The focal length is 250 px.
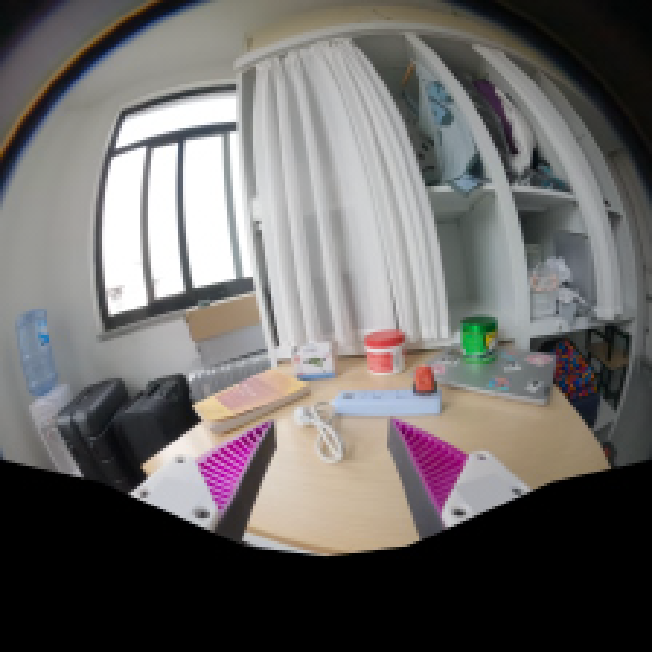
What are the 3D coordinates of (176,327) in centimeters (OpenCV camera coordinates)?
(-74.1, 1.0, 110.0)

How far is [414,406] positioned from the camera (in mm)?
381

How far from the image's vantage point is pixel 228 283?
130.8 centimetres

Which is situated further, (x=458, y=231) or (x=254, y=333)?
(x=458, y=231)

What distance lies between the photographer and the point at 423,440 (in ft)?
0.375

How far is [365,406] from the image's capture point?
1.357 ft

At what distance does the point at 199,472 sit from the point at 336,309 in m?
0.589

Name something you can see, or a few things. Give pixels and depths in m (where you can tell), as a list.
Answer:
- grey tray (502, 379): 0.384 m
- green cup (478, 336): 0.472 m
- wooden desk (327, 502): 0.240 m
- black suitcase (103, 423)
- white power strip (368, 403): 0.412 m
- white charger cable (327, 426)

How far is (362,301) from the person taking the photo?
2.248 ft

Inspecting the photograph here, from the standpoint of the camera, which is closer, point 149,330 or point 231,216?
point 149,330

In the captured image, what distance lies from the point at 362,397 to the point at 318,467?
155 mm

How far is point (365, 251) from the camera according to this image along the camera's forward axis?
657 millimetres

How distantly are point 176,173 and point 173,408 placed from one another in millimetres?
1319

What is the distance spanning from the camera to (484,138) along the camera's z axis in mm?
479

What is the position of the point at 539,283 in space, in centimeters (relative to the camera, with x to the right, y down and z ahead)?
(62.9, -12.2, 53.8)

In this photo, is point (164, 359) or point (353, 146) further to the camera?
point (164, 359)

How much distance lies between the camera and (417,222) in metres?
0.568

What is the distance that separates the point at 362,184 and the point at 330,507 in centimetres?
69.7
